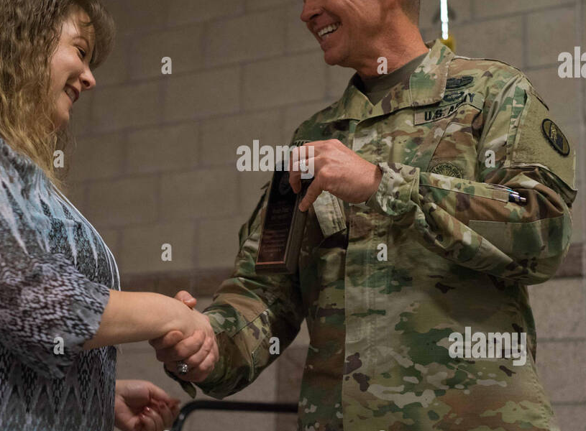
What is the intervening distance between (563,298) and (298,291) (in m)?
1.60

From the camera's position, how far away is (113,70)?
4875mm

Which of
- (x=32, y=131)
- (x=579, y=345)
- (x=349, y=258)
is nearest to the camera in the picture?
(x=32, y=131)

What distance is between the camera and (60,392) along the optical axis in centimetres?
158

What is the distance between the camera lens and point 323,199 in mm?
2160

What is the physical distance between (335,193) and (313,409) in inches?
19.3

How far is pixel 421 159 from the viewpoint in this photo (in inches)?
81.3

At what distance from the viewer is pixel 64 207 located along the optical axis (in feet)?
5.49

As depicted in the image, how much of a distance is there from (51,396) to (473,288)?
862 millimetres

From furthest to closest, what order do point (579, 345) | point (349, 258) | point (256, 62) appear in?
point (256, 62)
point (579, 345)
point (349, 258)

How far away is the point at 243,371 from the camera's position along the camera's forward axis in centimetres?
210

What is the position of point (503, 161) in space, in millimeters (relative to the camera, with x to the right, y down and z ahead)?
(423, -108, 1962)

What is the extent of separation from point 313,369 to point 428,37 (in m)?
2.15

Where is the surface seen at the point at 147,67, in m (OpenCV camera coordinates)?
(-0.72, -0.73, 4.77)

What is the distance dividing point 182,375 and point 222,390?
0.50ft

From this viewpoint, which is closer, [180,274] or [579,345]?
[579,345]

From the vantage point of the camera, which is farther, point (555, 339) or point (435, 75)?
point (555, 339)

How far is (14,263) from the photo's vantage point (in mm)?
1452

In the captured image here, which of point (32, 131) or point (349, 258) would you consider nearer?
point (32, 131)

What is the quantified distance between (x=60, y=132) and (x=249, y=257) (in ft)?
1.78

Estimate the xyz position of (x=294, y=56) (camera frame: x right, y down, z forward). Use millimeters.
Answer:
(6, -705, 4299)

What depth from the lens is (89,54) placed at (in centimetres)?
190

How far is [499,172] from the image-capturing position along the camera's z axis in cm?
194
